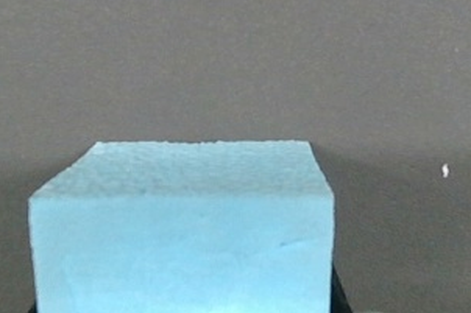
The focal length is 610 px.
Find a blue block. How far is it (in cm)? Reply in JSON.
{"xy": [183, 253], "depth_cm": 12.0}
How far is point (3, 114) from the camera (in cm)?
17.0
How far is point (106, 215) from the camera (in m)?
0.118
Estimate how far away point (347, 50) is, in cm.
16.8
